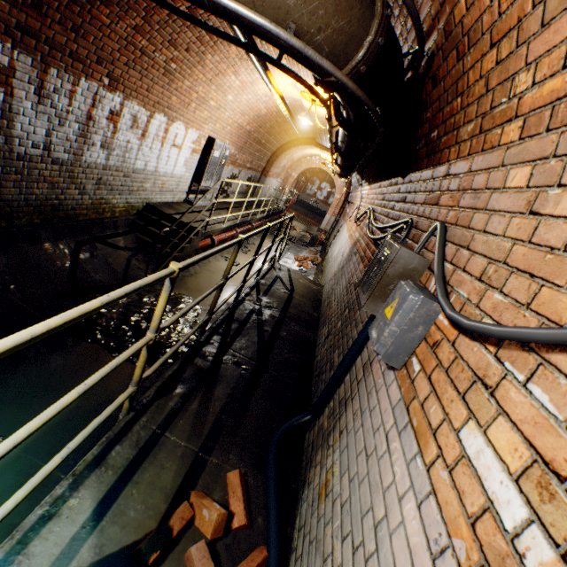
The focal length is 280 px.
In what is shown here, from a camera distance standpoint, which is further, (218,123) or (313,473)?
(218,123)

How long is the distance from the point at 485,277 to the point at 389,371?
2.48 ft

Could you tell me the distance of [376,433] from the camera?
145cm

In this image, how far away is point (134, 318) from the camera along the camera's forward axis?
14.1 feet

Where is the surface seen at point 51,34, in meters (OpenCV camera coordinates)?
(-2.64, -2.84, 3.23)

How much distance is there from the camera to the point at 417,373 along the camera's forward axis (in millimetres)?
1342

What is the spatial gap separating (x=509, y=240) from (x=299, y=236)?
16.5 metres

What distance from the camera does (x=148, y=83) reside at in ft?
15.8

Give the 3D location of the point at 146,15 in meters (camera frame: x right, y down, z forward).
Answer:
(-1.84, -3.61, 3.82)

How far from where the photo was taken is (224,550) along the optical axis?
163cm

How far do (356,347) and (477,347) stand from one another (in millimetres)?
1178

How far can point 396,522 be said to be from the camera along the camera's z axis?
40.9 inches

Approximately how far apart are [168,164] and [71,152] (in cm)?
259

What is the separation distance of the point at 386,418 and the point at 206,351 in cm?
210

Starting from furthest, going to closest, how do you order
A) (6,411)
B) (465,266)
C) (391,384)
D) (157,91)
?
(157,91)
(6,411)
(391,384)
(465,266)

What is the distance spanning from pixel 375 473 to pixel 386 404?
1.07ft

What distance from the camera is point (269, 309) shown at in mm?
4562

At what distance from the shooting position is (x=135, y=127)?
5133 millimetres

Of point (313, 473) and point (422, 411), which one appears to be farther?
point (313, 473)

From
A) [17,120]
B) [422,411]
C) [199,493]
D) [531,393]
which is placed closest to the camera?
[531,393]

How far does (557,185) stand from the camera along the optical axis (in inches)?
35.6

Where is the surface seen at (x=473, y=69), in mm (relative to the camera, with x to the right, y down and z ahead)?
(1028, -1157, 1533)

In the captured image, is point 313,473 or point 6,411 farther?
point 6,411
